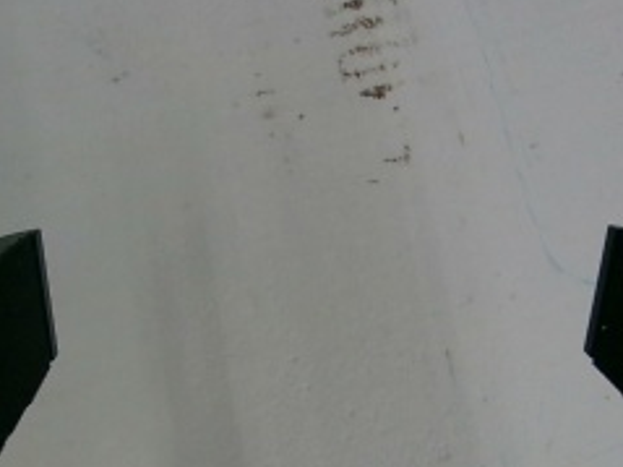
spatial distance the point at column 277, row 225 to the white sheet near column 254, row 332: 4.8cm
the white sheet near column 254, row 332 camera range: 24.4cm
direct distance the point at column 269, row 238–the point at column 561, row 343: 14.9cm
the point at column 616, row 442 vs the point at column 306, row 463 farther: the point at column 616, row 442
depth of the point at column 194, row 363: 23.6cm
